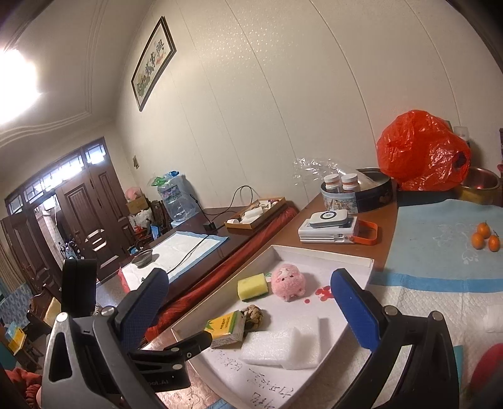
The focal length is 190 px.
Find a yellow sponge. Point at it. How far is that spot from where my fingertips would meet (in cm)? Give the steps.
Where the fingertips would meet: at (251, 266), depth ≈ 12.9 cm
Yellow sponge: at (252, 285), depth ≈ 36.2 cm
Ahead = object depth - fingertip depth = 36.2 - 12.9 = 23.3 cm
Right of the fingertips ≈ 0.4 cm
Down from the fingertips ≈ 10.7 cm
Straight-line distance = √(ahead² + right² + down²) = √(23.3² + 0.4² + 10.7²) = 25.6 cm
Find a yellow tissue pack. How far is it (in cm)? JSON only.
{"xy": [227, 327], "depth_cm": 26.0}
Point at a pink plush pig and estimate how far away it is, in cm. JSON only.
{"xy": [288, 282], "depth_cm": 32.3}
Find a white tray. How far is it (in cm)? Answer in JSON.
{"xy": [366, 263], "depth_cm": 29.0}
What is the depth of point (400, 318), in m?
0.056
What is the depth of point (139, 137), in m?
2.177
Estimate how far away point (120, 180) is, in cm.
304.9
